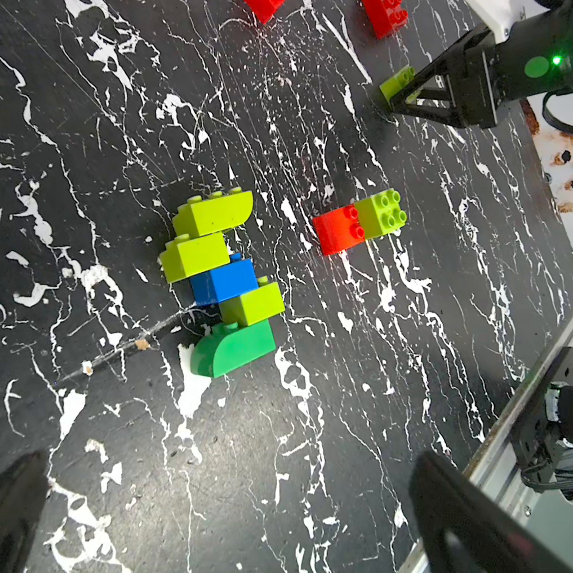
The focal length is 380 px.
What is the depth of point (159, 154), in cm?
25.4
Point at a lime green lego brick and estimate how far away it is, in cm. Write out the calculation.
Position in the image: (212, 214)
Endpoints: (172, 222), (253, 203)
Size in the image = sqrt((253 - 172)^2 + (222 - 203)^2) = 83 px
True size: about 5.3 cm
Depth = focal length * true size / size in the image = 380 * 5.3 / 83 = 24.3 cm
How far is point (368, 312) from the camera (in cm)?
33.1
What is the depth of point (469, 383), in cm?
38.8
